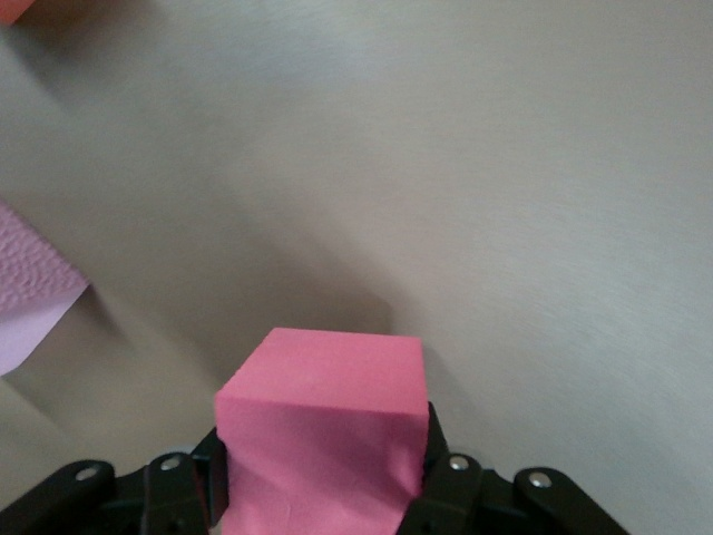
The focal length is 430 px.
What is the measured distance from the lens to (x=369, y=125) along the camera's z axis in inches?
6.77

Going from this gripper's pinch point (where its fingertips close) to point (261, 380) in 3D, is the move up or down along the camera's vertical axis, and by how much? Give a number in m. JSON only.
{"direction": "up", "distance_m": 0.031}

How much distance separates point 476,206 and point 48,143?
18.5 cm

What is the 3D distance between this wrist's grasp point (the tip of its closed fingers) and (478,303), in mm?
80

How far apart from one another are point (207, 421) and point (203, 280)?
0.071m

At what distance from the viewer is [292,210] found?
0.182 metres

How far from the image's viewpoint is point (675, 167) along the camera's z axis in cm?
16.5

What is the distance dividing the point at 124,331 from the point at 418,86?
0.171m

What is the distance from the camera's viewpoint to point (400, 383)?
0.127 meters

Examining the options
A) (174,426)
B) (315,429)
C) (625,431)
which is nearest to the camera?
(315,429)

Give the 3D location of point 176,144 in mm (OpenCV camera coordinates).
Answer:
(-77, -54, 181)

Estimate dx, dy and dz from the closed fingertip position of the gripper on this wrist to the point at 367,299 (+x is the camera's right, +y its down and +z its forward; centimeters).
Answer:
(1.3, -5.1, 2.3)

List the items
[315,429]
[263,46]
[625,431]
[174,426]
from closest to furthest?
1. [315,429]
2. [263,46]
3. [625,431]
4. [174,426]

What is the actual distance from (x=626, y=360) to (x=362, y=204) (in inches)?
5.13

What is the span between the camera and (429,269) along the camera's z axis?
7.17 inches

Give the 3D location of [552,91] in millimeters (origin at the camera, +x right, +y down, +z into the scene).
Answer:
(73, -69, 163)

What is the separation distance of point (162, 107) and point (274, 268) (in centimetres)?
8.1

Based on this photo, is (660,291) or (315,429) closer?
(315,429)

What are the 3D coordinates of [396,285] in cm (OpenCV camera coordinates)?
(1.5, 0.6, 18.5)

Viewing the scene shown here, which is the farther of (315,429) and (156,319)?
(156,319)

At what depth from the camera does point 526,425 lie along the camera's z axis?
0.633 ft

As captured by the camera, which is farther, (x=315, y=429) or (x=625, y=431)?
(x=625, y=431)

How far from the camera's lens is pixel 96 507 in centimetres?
9.7

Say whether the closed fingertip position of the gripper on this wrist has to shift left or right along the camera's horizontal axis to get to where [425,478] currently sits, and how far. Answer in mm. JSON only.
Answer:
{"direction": "right", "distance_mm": 29}

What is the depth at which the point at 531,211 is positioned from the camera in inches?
6.82

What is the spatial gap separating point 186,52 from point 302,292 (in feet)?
0.355

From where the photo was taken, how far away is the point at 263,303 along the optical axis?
0.631ft
